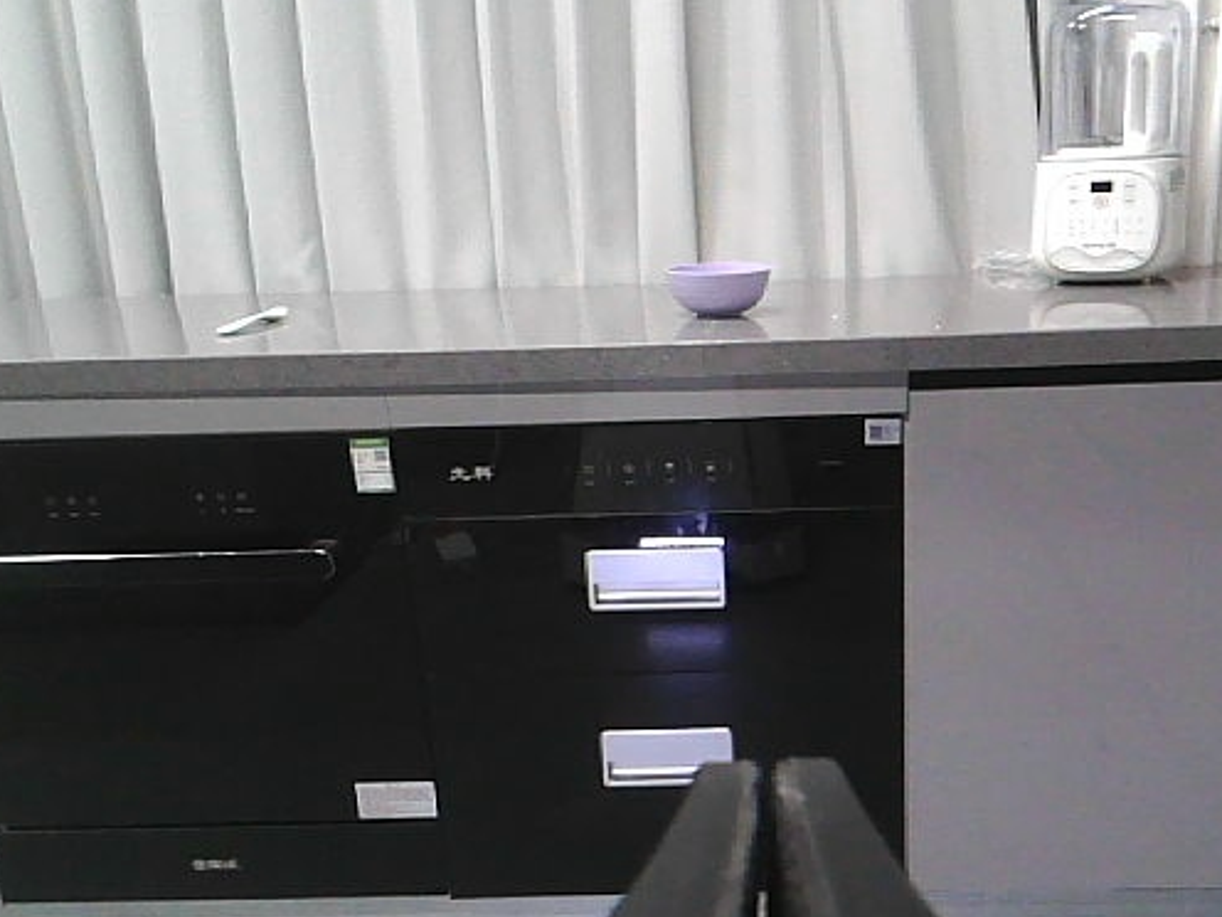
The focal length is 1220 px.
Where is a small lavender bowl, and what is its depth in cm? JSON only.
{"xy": [718, 289], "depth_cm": 147.6}
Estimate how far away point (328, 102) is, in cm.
186.6
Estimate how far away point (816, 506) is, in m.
1.408
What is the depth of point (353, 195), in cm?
191.9
